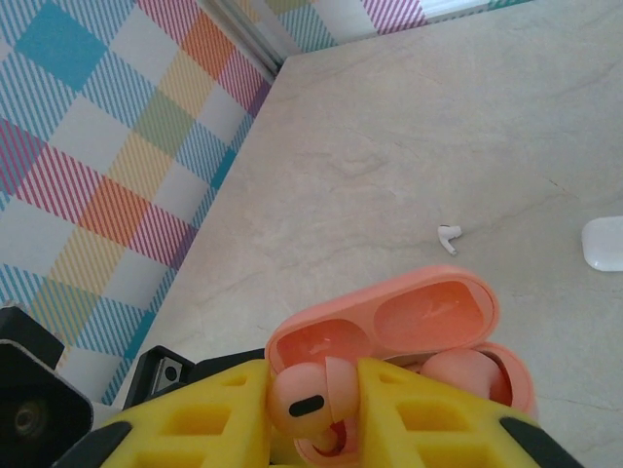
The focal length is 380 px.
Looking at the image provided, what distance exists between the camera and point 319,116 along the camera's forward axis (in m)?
0.61

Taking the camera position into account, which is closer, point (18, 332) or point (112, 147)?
point (18, 332)

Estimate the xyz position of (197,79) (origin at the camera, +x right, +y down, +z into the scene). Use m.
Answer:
(-0.202, -0.286, 0.699)

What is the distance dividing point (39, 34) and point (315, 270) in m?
0.49

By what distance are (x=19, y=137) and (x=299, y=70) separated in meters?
0.46

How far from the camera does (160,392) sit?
146 mm

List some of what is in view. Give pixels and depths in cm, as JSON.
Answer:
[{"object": "white case", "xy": [604, 241], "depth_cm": 30.0}, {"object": "pink earbud", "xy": [304, 396], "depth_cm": 8.1}]

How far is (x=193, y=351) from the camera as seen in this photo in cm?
54.8

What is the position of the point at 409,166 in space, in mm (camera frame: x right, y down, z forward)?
(125, -84, 467)

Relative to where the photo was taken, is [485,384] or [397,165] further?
[397,165]

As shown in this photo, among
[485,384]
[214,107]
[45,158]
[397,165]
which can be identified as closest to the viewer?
[485,384]

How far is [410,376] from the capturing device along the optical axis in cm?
7.9

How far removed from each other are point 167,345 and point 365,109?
46.4 cm

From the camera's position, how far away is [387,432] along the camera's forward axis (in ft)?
0.20

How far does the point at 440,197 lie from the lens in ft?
1.39

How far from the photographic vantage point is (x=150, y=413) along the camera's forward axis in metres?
0.07

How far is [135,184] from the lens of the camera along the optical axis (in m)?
0.64

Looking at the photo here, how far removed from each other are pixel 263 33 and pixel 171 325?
0.57 metres
